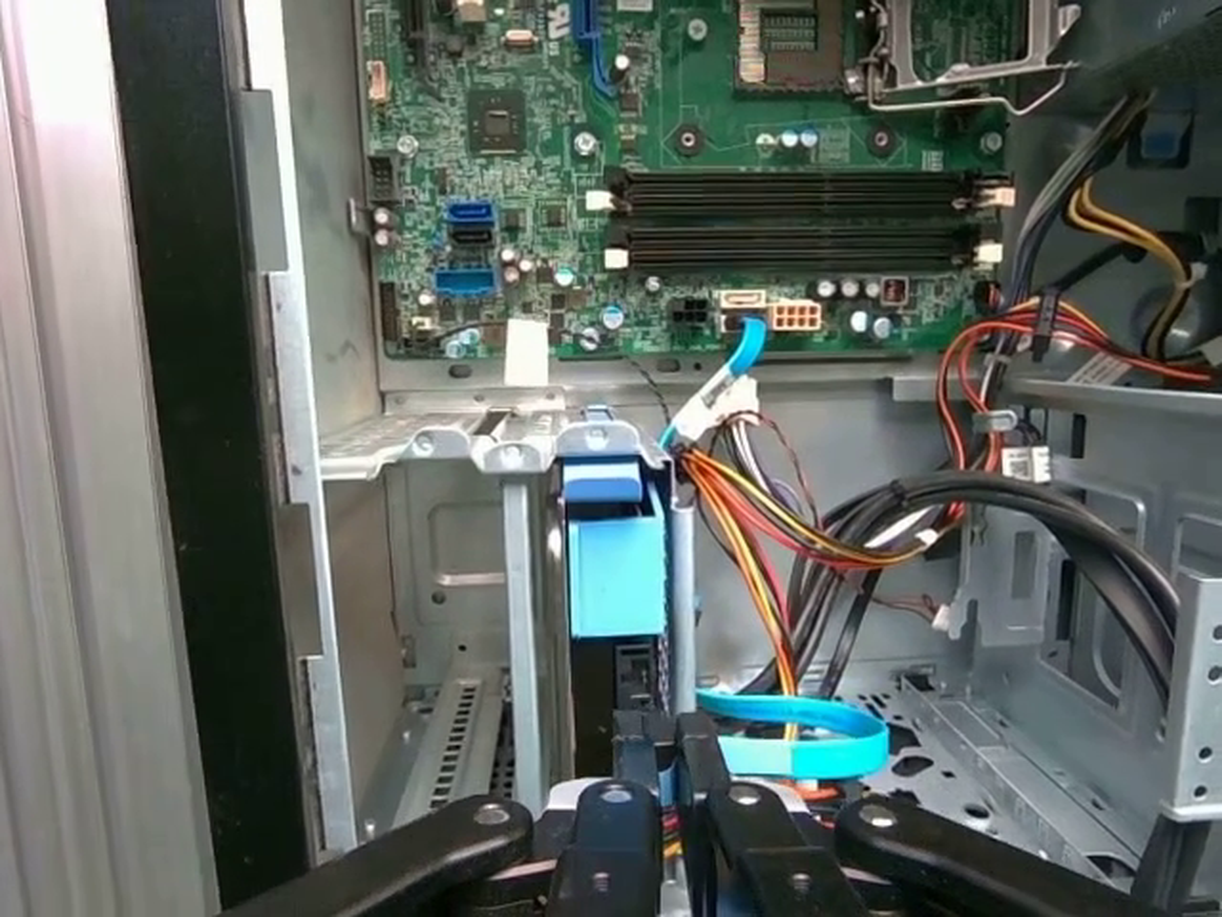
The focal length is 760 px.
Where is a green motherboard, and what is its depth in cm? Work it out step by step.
Location: (634, 172)
Opposite edges: (369, 179), (980, 179)
Size in pixels = 980 - 369 = 611 px
Real size ≈ 22.8 cm
Depth = focal length × real size / size in pixels = 760 × 22.8 / 611 = 28.4 cm
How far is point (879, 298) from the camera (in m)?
0.298
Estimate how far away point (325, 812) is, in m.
0.159
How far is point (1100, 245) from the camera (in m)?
0.312
